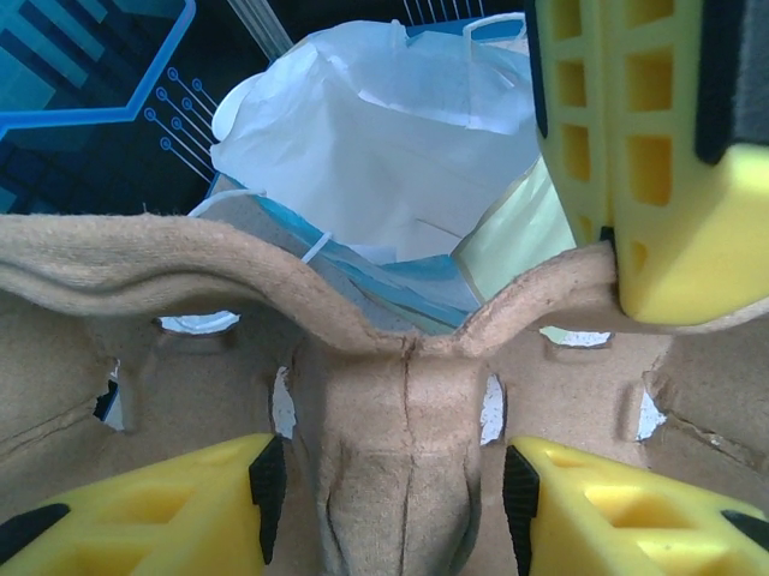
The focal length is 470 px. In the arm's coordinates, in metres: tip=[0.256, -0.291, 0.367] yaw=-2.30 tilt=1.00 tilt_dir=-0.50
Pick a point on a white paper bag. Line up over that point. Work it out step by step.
White paper bag: pixel (371, 131)
Where the gripper would land: (390, 458)
Gap right in the image ≈ -0.080 m
Gap up in the image ≈ 0.284 m
Image right, in the arm's axes = (cos(yaw), sin(yaw)) = (cos(-2.30), sin(-2.30)) = (-0.666, -0.746)
Image up, in the arm's axes = (-sin(yaw), cos(yaw)) = (0.746, -0.666)
Move = gap right * image right + gap up * image up = -0.080 * (-0.666, -0.746) + 0.284 * (0.746, -0.666) = (0.265, -0.129) m
Target = tip + move = (0.256, -0.291) + (0.265, -0.129) = (0.521, -0.420) m
Distance to move = sqrt(0.265^2 + (-0.129)^2) = 0.295 m
Already lined up (within 0.02 m)? 0.295 >= 0.02, so no
